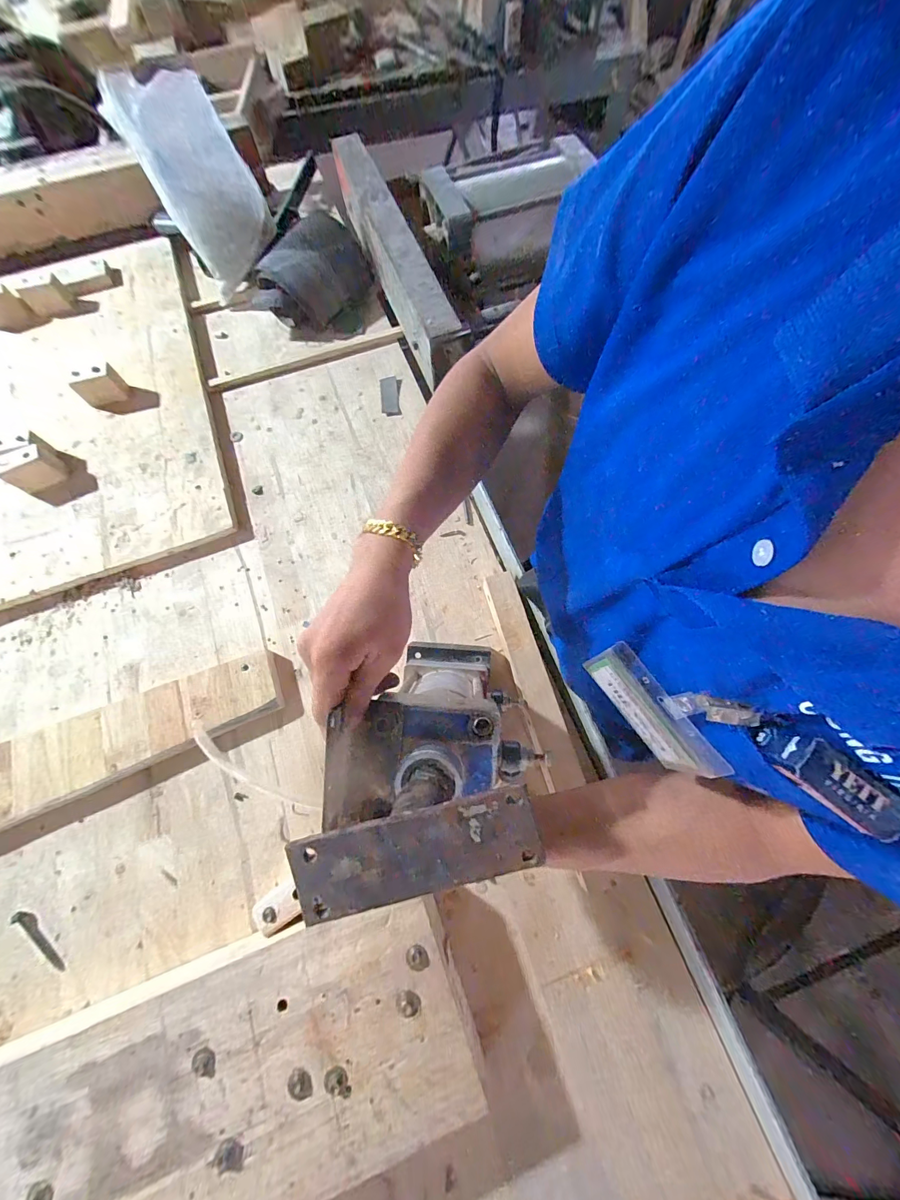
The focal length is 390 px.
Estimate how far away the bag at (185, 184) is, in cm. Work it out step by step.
Edges: (100, 71), (240, 287)
Real size: about 41.8 cm
Size in the image = sqrt((240 - 100)^2 + (287 - 71)^2) = 257 px
Depth = focal length * real size / size in the image = 390 * 41.8 / 257 = 63.4 cm
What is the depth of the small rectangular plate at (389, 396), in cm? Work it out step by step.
Edges: (389, 376), (392, 416)
Real size: about 6.5 cm
Size in the image = sqrt((392 - 389)^2 + (416 - 376)^2) = 40 px
Depth = focal length * real size / size in the image = 390 * 6.5 / 40 = 63.4 cm
